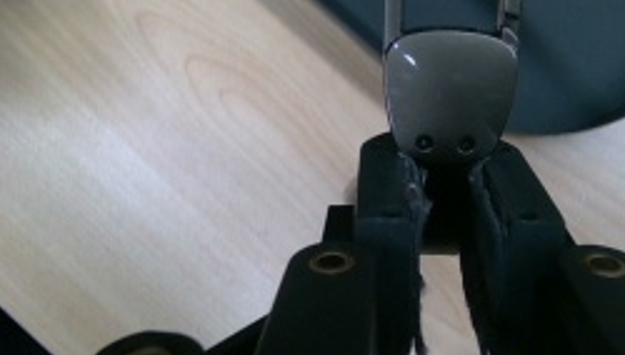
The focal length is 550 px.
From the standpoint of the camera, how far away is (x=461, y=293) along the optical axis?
0.777 feet

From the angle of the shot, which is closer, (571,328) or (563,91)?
(571,328)

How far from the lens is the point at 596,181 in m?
0.23

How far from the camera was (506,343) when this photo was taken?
0.08m

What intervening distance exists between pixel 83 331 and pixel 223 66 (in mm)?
134

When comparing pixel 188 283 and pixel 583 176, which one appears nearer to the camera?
pixel 583 176

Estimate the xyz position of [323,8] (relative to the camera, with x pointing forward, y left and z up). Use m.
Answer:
(0.241, -0.006, 0.075)

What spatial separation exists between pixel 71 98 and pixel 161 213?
65mm

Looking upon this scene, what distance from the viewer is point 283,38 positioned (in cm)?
24.4

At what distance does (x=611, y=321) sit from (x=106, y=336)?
9.56 inches

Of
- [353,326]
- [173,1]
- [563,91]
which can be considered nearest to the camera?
[353,326]

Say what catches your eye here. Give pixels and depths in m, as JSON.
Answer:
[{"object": "dark metal carabiner clip", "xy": [451, 48], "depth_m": 0.086}]

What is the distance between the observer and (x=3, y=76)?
263 millimetres

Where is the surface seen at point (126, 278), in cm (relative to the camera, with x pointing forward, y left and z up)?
(25.8, 8.1, -4.5)

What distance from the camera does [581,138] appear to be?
22.8 cm

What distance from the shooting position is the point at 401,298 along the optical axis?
7.9 centimetres

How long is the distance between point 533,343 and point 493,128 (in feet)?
0.12

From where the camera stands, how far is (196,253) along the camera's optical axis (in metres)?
0.25
